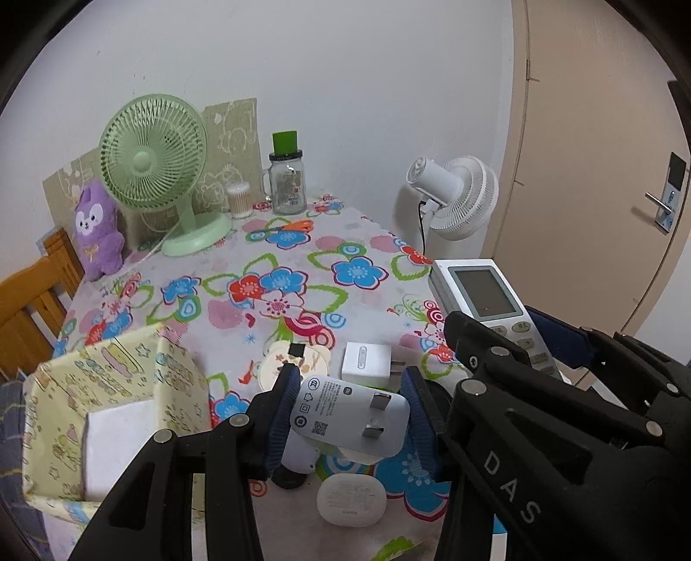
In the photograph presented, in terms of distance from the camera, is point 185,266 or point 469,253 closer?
point 185,266

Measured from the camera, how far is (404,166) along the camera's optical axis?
78.1 centimetres

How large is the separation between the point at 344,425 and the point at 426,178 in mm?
715

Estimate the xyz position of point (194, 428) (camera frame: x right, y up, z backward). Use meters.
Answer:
(-0.118, -0.098, -0.163)

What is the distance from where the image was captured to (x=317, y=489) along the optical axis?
0.579 feet

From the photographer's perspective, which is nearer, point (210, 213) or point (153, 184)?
point (153, 184)

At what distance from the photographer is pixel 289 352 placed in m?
0.273

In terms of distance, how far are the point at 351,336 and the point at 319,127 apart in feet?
1.889

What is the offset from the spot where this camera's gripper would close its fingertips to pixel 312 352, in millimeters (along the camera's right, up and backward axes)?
(-38, -19, -144)

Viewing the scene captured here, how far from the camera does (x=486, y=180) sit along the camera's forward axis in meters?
0.617

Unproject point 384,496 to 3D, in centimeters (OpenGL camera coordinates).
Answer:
(2.8, -14.7, -16.1)

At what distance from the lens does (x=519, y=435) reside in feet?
0.137

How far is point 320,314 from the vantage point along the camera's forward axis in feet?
1.061

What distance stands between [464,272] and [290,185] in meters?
0.477

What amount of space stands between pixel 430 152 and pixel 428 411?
0.934 m

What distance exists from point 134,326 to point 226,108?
502 mm

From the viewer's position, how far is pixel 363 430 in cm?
9.6

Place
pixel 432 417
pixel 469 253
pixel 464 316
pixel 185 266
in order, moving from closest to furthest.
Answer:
1. pixel 432 417
2. pixel 464 316
3. pixel 185 266
4. pixel 469 253

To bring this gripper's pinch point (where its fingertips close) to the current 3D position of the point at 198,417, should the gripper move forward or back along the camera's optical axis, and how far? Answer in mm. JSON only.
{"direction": "forward", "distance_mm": 48}

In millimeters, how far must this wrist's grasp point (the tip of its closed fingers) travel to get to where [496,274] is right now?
102

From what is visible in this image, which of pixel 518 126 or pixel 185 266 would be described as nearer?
pixel 185 266

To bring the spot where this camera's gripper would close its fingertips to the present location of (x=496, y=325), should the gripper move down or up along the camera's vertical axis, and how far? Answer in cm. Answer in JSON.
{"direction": "up", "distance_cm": 2.3}

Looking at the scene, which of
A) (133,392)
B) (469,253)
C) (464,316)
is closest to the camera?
(464,316)

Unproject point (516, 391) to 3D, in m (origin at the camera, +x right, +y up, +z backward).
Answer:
(0.049, -0.026, -0.063)

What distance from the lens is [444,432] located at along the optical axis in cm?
6.5

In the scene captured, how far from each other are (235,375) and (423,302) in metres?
0.250

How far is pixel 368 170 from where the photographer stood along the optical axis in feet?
2.405
